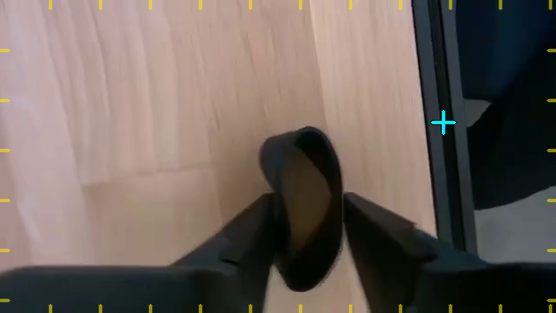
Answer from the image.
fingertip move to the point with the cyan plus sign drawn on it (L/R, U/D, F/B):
6 cm to the right / 3 cm up / 2 cm forward.
